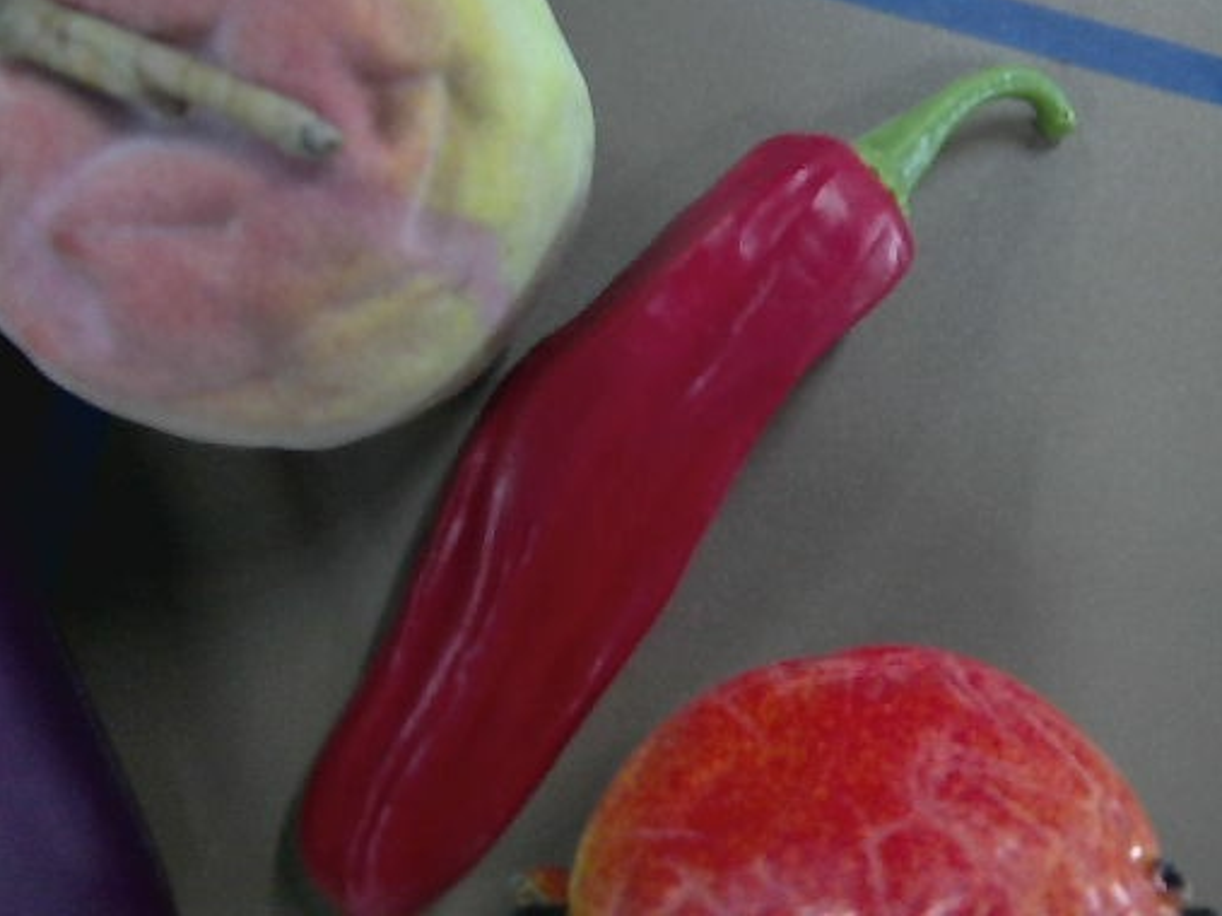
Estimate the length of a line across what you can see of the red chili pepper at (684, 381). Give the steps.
True size ≈ 14.7 cm
Opposite edges: (303, 853), (897, 118)
Size in the image = √((897 − 303)² + (853 − 118)²) = 945 px
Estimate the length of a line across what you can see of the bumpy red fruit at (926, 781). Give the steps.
True size ≈ 6.7 cm
Opposite edges: (615, 781), (1124, 781)
Size in the image = 1124 − 615 = 509 px
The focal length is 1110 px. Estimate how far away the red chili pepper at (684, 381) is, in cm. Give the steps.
Depth = focal length × true size ÷ size in the image = 1110 × 14.7 ÷ 945 = 17.3 cm
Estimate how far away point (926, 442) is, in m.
0.200
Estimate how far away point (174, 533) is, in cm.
18.3
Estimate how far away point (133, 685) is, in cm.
17.9
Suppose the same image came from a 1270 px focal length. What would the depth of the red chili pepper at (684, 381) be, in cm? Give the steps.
Depth = focal length × true size ÷ size in the image = 1270 × 14.7 ÷ 945 = 19.8 cm
